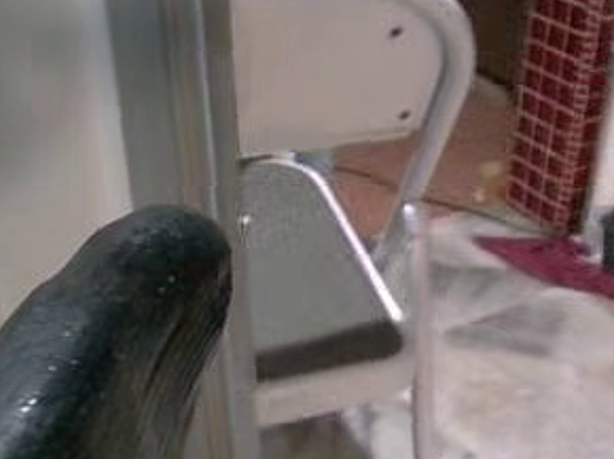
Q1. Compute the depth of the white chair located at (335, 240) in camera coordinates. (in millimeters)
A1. I'd estimate 898 mm.

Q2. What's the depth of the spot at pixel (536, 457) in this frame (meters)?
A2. That's 1.144 m.

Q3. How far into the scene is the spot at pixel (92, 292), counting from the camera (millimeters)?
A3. 80 mm or so.

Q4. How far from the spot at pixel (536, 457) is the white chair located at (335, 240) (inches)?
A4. ~19.0 in

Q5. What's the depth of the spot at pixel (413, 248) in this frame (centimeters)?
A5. The depth is 79.1 cm.

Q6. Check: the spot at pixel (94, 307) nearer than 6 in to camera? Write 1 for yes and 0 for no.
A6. 1

